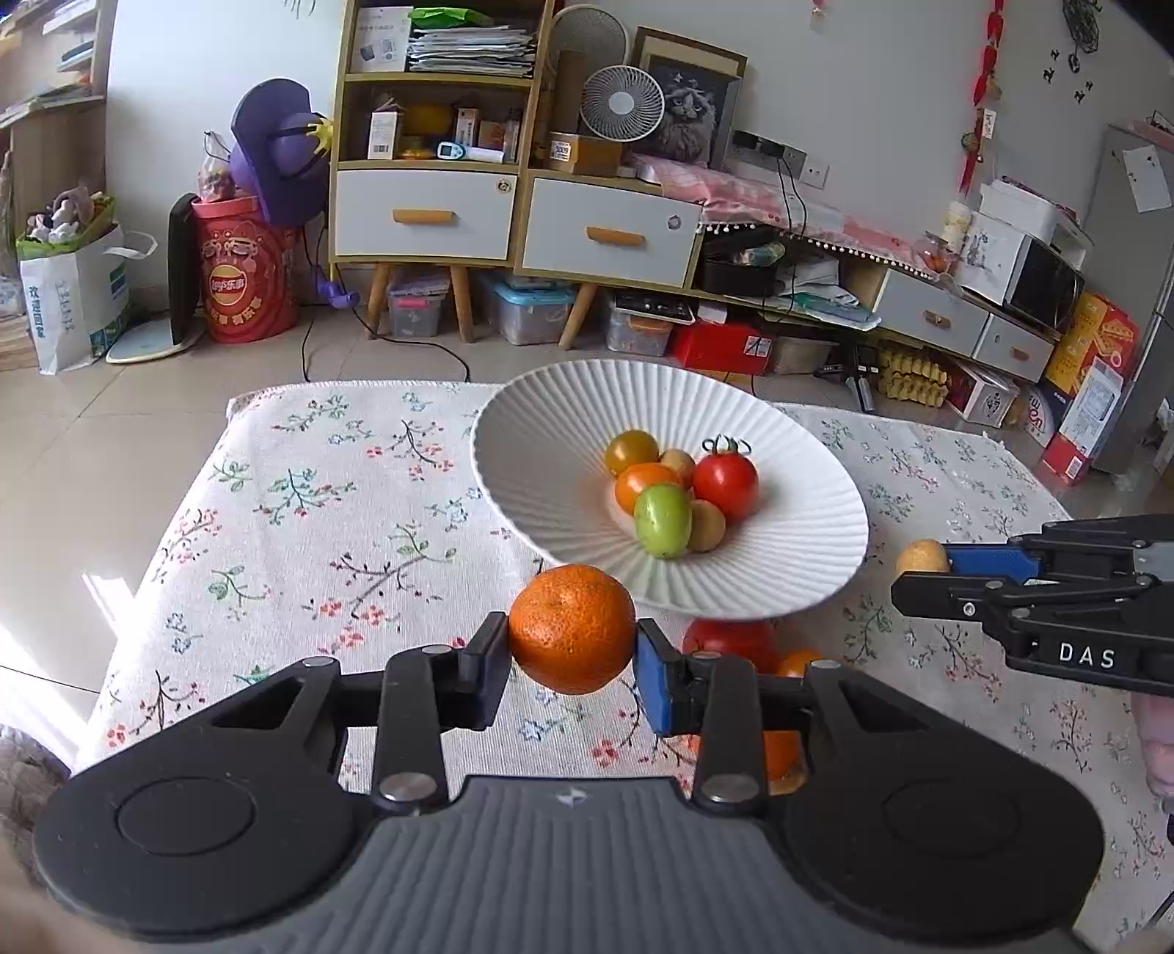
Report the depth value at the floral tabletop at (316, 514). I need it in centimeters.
25.6 cm
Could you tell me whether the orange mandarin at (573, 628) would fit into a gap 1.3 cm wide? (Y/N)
N
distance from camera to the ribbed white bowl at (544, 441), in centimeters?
28.7 cm
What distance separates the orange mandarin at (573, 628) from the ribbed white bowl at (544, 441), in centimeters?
16.8 cm
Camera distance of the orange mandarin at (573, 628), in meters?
0.132 m
